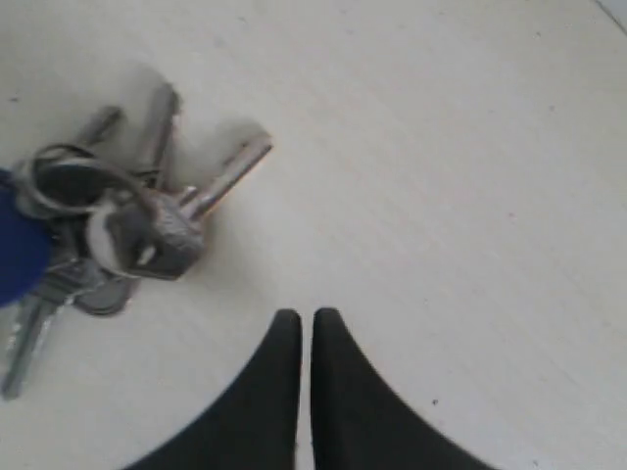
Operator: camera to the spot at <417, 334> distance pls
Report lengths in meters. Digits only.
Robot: 0.136
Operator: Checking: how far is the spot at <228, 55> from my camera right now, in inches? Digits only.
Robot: 5.2
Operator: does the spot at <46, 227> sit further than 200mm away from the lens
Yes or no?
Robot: no
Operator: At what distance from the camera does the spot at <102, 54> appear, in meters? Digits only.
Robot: 0.130
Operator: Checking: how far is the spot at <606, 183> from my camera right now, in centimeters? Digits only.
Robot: 14.2
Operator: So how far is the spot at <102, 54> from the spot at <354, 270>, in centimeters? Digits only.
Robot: 8.9
